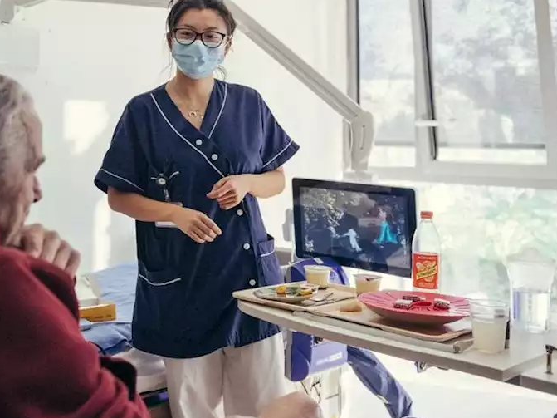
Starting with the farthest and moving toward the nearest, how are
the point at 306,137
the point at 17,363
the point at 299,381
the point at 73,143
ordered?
the point at 306,137 > the point at 73,143 > the point at 299,381 > the point at 17,363

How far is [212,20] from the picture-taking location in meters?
1.83

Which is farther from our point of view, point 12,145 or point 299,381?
point 299,381

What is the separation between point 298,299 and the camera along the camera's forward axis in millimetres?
1706

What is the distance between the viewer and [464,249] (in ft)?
13.2

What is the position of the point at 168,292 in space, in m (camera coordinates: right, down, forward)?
(-0.26, 0.20, 1.79)

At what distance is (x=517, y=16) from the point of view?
3.66m

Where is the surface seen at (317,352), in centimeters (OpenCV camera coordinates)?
(10, 38, 209)

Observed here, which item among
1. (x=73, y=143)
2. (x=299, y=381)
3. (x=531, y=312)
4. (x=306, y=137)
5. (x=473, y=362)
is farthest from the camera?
(x=306, y=137)

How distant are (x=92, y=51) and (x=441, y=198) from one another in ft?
6.71

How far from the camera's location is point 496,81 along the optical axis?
12.4 feet

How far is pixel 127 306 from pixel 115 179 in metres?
0.65

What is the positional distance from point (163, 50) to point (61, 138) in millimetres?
609

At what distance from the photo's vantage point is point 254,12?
138 inches

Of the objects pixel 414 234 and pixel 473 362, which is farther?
pixel 414 234

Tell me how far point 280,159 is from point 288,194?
1.72 m

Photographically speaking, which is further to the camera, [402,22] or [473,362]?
[402,22]

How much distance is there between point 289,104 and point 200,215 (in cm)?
204

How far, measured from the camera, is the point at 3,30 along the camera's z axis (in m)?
2.44

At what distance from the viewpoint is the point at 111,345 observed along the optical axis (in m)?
1.97

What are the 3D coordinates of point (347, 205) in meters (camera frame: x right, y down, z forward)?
(0.17, -0.01, 1.97)

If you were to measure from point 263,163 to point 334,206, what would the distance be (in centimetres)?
21

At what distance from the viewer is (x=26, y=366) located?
799 millimetres
